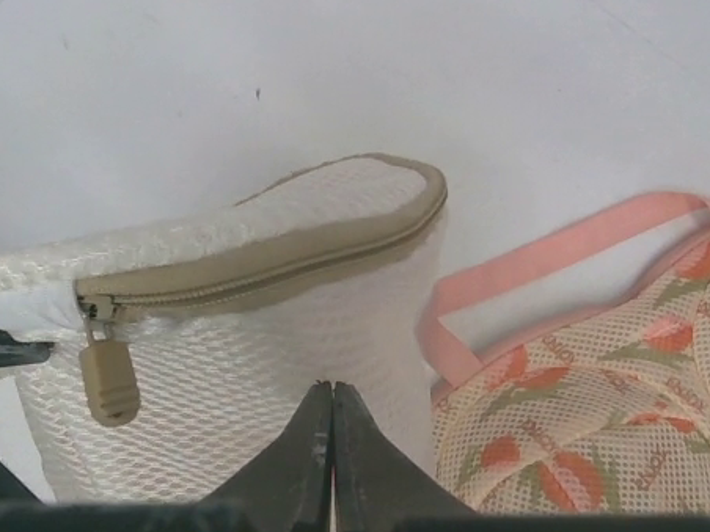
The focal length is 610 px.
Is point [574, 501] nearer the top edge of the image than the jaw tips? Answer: no
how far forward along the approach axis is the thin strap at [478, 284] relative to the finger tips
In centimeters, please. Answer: approximately 16.2 cm
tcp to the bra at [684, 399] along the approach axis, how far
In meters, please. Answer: approximately 0.085 m
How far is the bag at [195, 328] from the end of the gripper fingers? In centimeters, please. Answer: approximately 3.7 cm
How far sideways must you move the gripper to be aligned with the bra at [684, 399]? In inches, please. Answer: 7.0 in right
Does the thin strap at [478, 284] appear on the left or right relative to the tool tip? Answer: right
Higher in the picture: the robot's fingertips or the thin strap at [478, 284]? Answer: the thin strap at [478, 284]
